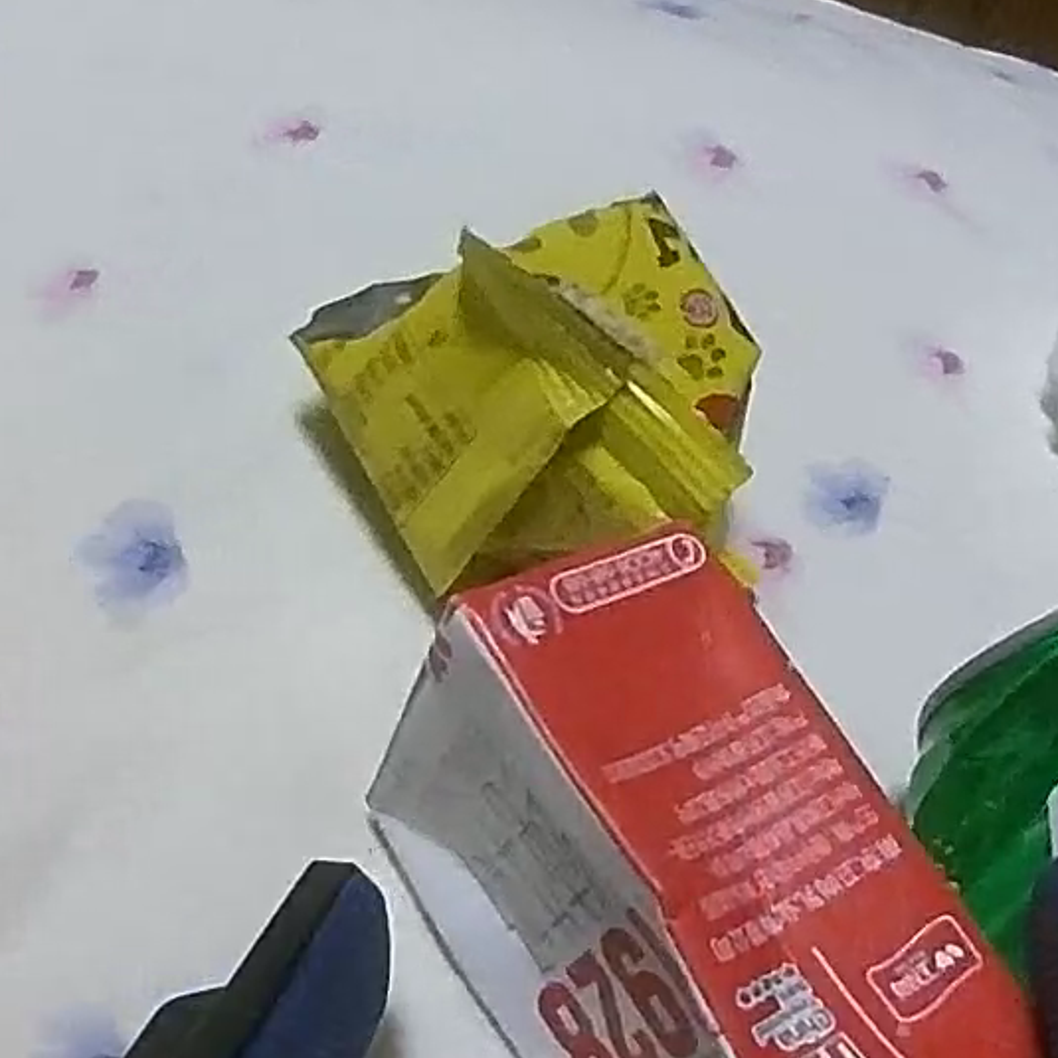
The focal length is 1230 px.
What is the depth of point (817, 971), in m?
0.11
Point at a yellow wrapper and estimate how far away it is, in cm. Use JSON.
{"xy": [527, 404], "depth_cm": 14.6}
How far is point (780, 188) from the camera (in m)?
0.25
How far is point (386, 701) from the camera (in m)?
0.16
